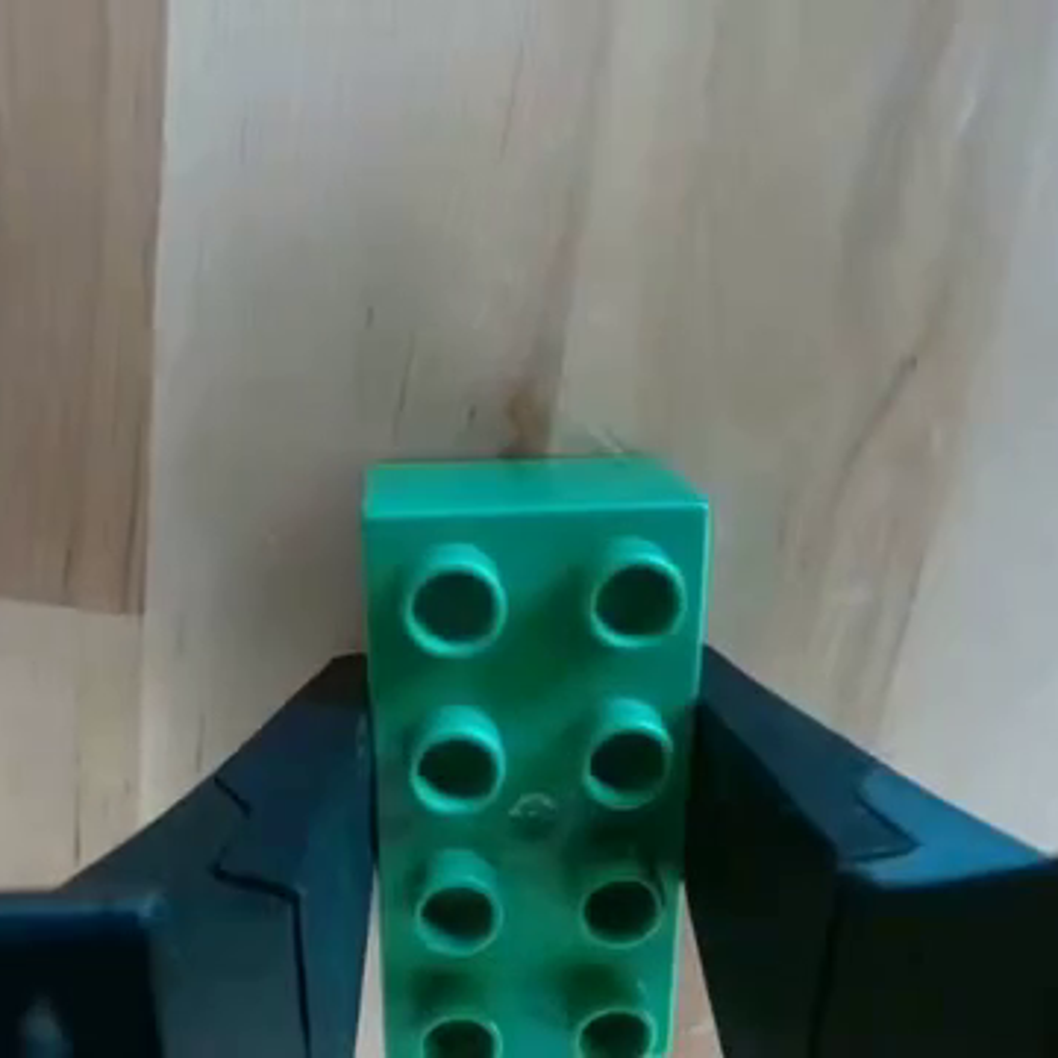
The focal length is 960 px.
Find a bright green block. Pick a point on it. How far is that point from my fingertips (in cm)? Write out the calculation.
Where the fingertips would meet: at (514, 693), depth ≈ 10.9 cm
Bright green block: at (536, 559), depth ≈ 8.1 cm
Ahead = object depth - fingertip depth = 8.1 - 10.9 = -2.8 cm
Right of the fingertips ≈ -0.1 cm
Down from the fingertips ≈ -1.6 cm
Total distance = √(ahead² + right² + down²) = √((-2.8)² + (-0.1)² + (-1.6)²) = 3.2 cm
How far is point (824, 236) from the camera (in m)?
0.093
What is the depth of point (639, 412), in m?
0.100
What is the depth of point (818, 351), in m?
0.097
